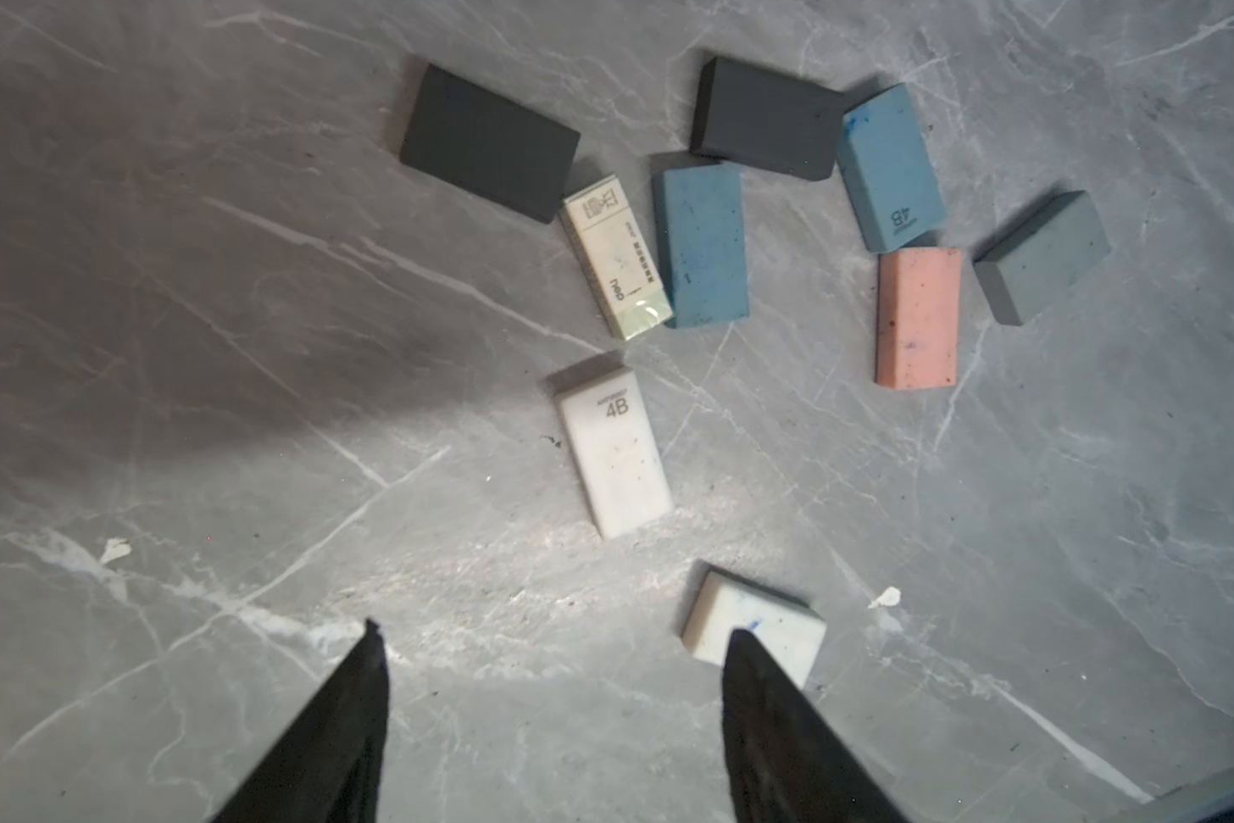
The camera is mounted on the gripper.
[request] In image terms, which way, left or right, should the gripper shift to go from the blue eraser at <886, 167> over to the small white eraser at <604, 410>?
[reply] left
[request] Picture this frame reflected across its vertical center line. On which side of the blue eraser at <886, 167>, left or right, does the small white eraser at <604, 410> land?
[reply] right
